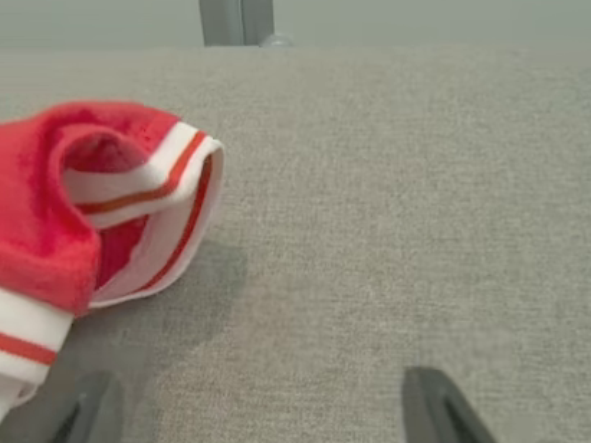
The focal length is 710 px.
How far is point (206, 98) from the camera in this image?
13.49 inches

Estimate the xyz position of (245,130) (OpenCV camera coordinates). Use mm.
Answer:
(-22, -38, 314)

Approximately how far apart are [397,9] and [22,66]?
0.405 meters

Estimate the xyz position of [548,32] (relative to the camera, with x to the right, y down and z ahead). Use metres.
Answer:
(0.227, -0.167, 0.695)

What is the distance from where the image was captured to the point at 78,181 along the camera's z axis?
0.168 meters

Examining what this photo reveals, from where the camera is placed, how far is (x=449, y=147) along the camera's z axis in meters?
0.297

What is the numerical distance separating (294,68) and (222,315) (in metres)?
0.191

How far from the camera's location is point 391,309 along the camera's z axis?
22.0 centimetres

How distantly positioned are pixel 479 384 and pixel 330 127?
14.9 cm

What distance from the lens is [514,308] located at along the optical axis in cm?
22.0

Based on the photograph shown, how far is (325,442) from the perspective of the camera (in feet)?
0.597

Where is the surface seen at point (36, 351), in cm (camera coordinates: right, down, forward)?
(-5.5, 2.7, 14.4)

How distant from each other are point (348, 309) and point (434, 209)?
6.2 cm

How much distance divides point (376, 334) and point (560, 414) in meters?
0.055

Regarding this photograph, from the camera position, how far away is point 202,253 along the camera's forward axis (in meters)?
0.243

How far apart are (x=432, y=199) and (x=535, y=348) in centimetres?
7.7

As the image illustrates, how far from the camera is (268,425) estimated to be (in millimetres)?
186

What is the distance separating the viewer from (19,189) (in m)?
0.153
